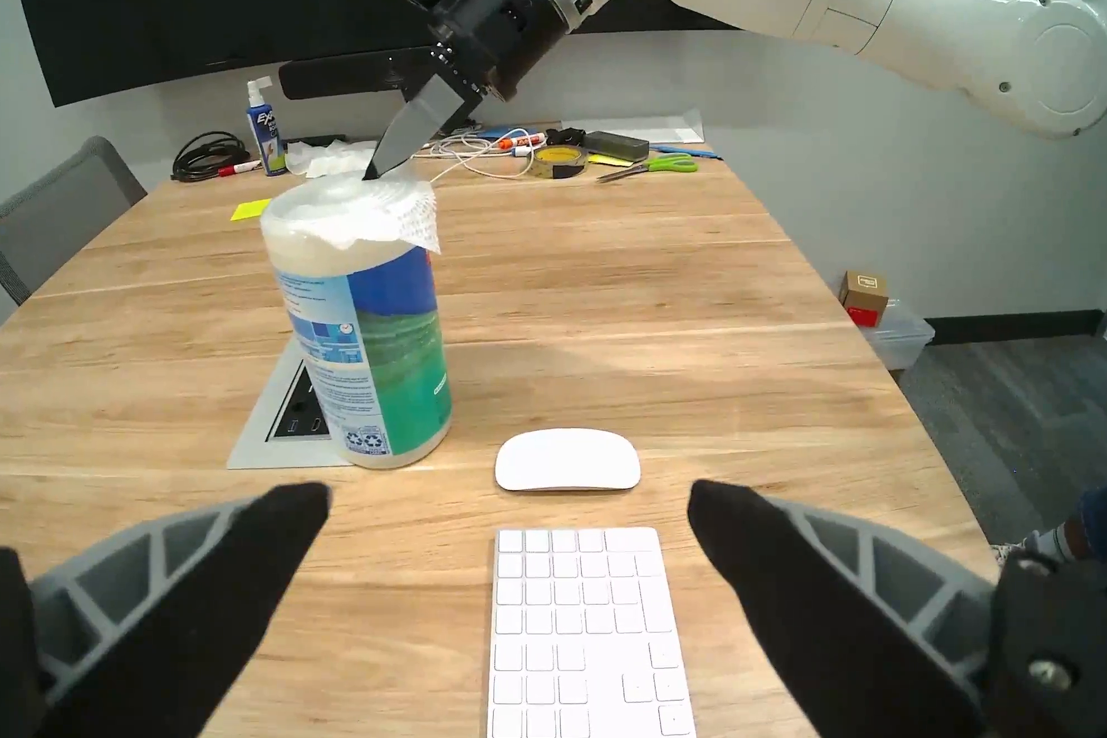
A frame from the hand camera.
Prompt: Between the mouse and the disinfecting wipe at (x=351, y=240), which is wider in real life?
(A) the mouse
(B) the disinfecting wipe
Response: B

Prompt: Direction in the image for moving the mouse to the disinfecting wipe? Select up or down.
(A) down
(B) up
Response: B

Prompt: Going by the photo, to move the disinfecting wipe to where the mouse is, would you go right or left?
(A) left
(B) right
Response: B

